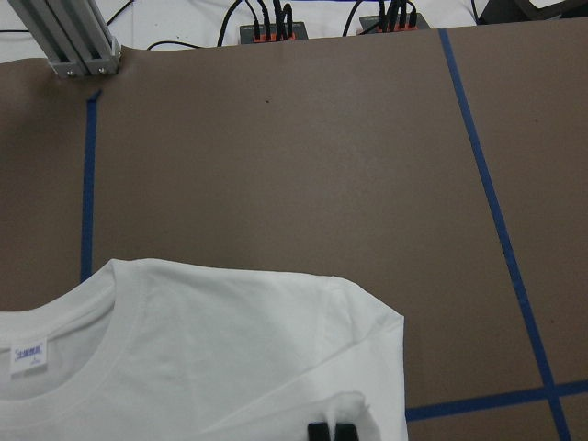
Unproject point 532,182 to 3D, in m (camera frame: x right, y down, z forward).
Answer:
(0.244, -0.038, 0.437)

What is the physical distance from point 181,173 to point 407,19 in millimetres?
401

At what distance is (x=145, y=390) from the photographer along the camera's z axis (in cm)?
35.4

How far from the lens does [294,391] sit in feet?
1.17

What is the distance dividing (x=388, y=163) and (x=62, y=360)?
1.160ft

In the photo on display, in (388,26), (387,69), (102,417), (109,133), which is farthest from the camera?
(388,26)

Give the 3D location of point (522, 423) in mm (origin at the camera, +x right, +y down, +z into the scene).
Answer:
(191, 172, 357)

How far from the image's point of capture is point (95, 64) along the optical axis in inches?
17.58

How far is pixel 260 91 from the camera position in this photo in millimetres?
466

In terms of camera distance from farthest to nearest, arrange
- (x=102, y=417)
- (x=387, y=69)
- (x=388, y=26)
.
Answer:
(x=388, y=26), (x=387, y=69), (x=102, y=417)

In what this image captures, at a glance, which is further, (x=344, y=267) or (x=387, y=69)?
(x=387, y=69)

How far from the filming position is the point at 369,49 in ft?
1.61

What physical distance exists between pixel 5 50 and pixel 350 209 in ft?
1.83

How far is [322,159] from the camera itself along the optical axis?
0.44m

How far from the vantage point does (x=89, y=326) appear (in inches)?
14.66

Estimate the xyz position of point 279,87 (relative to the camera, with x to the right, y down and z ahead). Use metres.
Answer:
(-0.017, -0.145, 0.468)

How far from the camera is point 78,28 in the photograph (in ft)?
1.33

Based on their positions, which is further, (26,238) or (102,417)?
(26,238)

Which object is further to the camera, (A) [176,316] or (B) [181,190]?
(B) [181,190]

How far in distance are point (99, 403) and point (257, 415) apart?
131 mm

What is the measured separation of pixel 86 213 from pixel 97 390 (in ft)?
0.53

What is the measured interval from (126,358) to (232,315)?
0.315 feet

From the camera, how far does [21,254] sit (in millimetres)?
394
